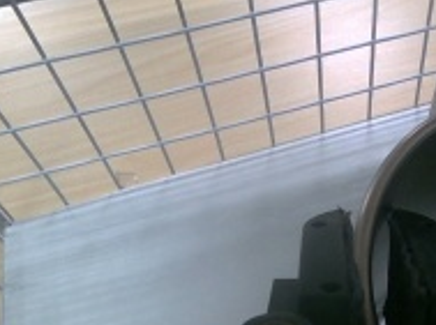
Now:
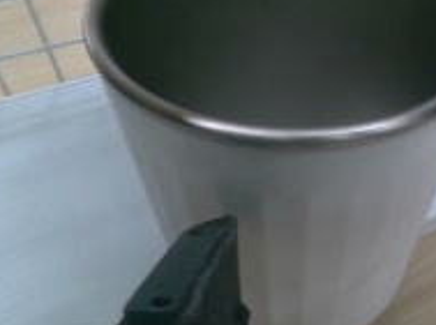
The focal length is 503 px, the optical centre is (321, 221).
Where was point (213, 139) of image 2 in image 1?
moved
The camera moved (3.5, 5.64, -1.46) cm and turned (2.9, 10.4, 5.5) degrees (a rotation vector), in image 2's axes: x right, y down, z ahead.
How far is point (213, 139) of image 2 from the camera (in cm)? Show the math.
Same point in image 1: it moved, so can't triangulate
Depth by eye ≈ 9.0 cm
